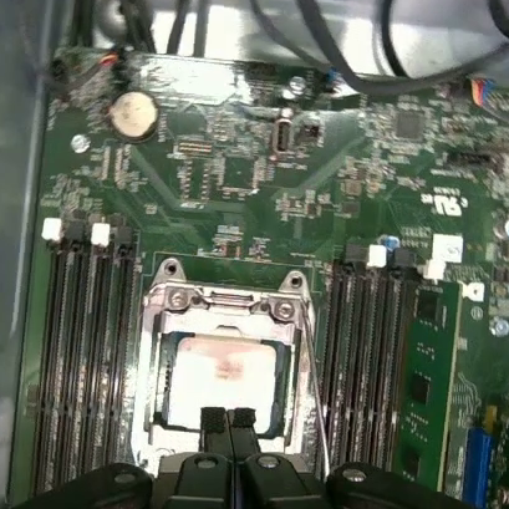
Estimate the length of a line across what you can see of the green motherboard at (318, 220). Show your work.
Actual size ≈ 16.9 cm
Opposite edges: (305, 457), (327, 77)
Size in the image = sqrt((327 - 305)^2 + (457 - 77)^2) = 381 px
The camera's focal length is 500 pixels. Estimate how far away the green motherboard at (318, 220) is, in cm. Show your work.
Depth = focal length * actual size / size in the image = 500 * 16.9 / 381 = 22.2 cm
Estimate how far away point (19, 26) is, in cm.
18.5
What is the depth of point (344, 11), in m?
0.235
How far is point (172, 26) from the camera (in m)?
0.238
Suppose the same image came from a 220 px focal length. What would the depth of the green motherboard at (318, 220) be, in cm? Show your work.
Depth = focal length * actual size / size in the image = 220 * 16.9 / 381 = 9.8 cm
